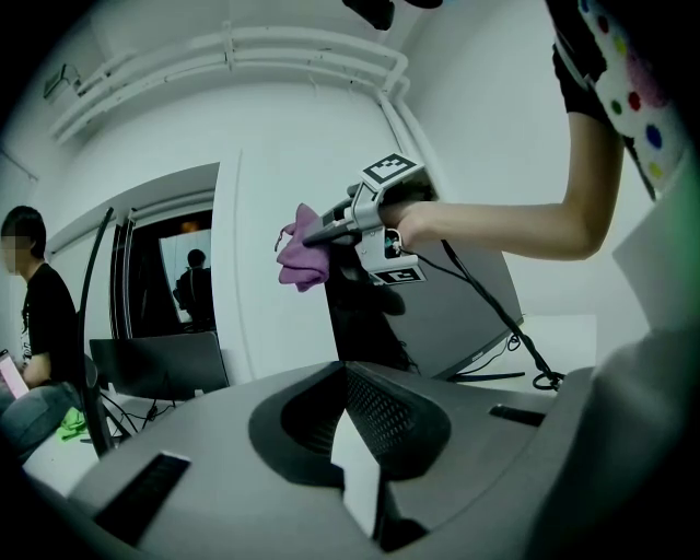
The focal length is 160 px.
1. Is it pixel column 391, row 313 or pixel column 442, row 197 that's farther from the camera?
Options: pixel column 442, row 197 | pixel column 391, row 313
pixel column 442, row 197
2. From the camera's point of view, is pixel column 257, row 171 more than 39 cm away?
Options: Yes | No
Yes
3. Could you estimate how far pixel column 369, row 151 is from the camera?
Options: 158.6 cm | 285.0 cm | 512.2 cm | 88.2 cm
88.2 cm
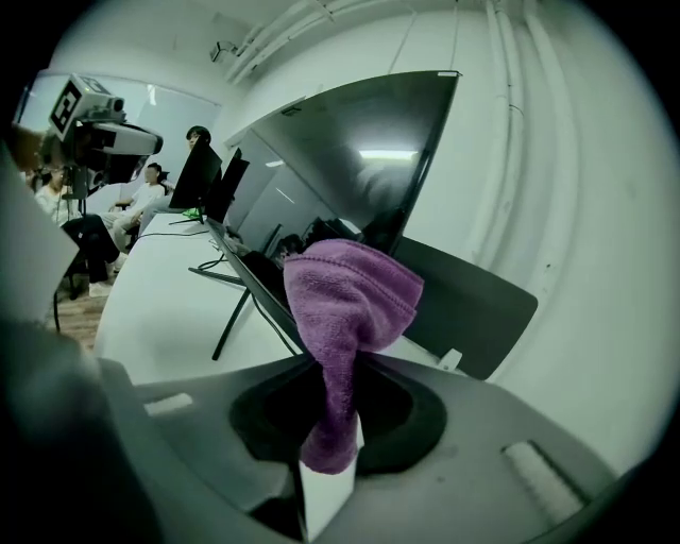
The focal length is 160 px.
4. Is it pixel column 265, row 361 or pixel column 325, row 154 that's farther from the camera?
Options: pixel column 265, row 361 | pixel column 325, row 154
pixel column 265, row 361
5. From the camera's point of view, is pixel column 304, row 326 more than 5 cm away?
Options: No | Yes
Yes
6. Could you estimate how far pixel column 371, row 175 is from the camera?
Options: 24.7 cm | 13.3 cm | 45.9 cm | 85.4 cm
13.3 cm
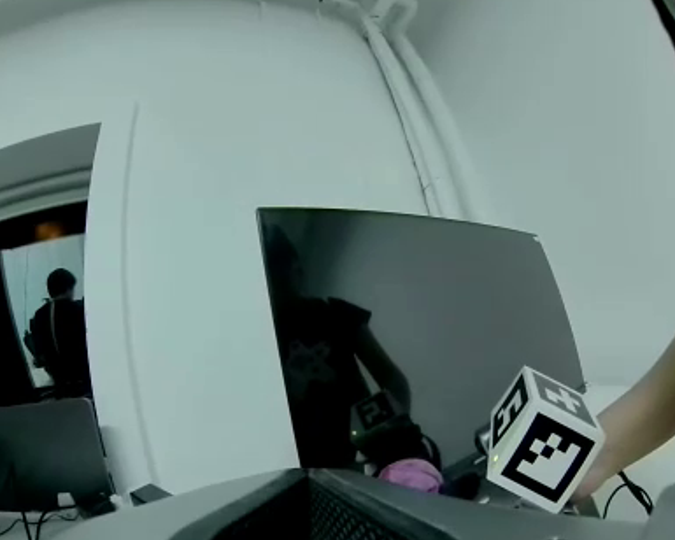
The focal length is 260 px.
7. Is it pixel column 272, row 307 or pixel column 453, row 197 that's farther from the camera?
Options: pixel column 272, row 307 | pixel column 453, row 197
pixel column 453, row 197
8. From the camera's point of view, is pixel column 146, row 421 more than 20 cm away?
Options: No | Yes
Yes
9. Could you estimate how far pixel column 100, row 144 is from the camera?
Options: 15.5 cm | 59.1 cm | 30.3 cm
59.1 cm
